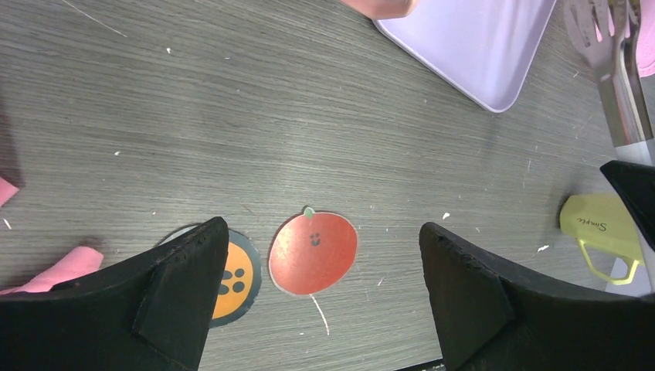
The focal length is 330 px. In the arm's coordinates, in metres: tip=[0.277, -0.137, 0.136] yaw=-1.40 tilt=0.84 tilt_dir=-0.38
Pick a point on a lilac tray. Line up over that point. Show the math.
Lilac tray: pixel (471, 38)
Going straight down, the gripper lands at: (242, 184)
Error right in the image ≈ 0.229 m
Error up in the image ≈ 0.130 m
Image right, in the arm's axes = (cos(yaw), sin(yaw)) = (cos(-1.40), sin(-1.40)) = (0.170, -0.985)
Image up, in the arm's axes = (-sin(yaw), cos(yaw)) = (0.985, 0.170)
Move = error right × image right + error up × image up = 0.229 × (0.170, -0.985) + 0.130 × (0.985, 0.170) = (0.167, -0.203) m
New position = tip + move = (0.277, -0.137) + (0.167, -0.203) = (0.444, -0.340) m
Length of the move = √(0.167² + (-0.203)²) = 0.263 m
Lined up before the move (within 0.02 m)? 0.263 ≥ 0.02, so no
